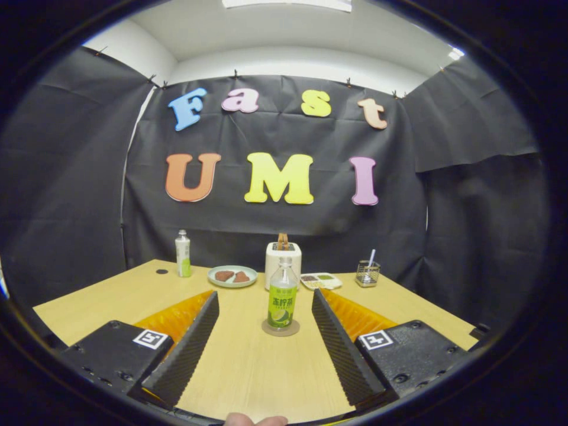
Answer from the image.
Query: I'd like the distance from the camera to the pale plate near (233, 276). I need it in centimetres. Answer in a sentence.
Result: The pale plate near (233, 276) is at a depth of 72 cm.
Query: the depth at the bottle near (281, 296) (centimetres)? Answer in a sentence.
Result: Relative to the camera, the bottle near (281, 296) sits at a depth of 37 cm.
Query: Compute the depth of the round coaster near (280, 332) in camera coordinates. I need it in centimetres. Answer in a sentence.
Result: The camera sees the round coaster near (280, 332) at a depth of 35 cm.
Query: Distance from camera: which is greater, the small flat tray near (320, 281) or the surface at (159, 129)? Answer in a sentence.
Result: Of the two, the small flat tray near (320, 281) and the surface at (159, 129), the farther is the surface at (159, 129).
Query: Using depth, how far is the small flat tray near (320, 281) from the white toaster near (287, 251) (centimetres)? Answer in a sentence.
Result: The real-world distance between the small flat tray near (320, 281) and the white toaster near (287, 251) is approximately 22 cm.
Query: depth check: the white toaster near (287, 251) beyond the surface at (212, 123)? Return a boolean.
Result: False
